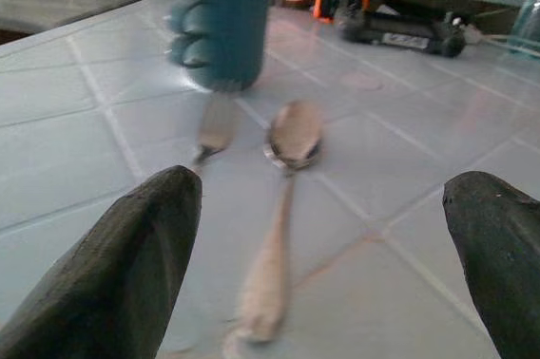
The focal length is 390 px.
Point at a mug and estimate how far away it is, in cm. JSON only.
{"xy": [218, 27], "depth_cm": 30.8}
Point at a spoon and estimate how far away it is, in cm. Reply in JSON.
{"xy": [279, 215], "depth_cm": 21.9}
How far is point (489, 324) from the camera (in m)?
0.081
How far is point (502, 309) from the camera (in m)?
0.075
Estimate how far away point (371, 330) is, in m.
0.163
